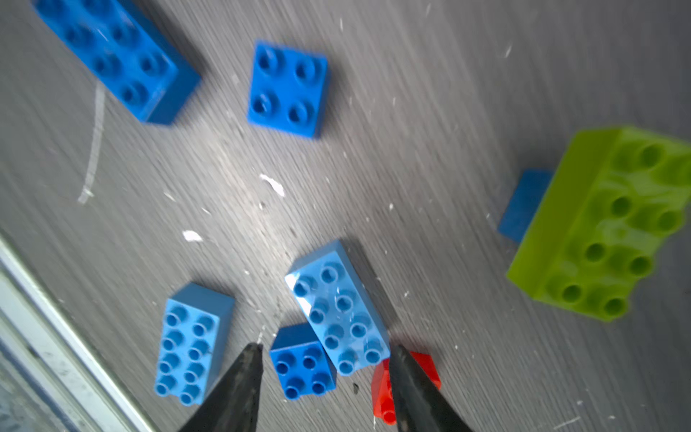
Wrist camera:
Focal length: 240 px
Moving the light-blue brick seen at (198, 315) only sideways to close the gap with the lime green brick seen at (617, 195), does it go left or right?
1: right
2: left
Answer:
1
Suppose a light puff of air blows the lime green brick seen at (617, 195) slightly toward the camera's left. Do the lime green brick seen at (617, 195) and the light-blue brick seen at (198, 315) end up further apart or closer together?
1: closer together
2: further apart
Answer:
1
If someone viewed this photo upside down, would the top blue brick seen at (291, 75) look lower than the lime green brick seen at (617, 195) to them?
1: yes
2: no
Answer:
1
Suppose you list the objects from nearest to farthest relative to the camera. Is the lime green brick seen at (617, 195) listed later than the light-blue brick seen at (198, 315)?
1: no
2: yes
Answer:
1
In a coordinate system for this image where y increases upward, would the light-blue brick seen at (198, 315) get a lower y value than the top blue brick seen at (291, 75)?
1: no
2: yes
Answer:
2
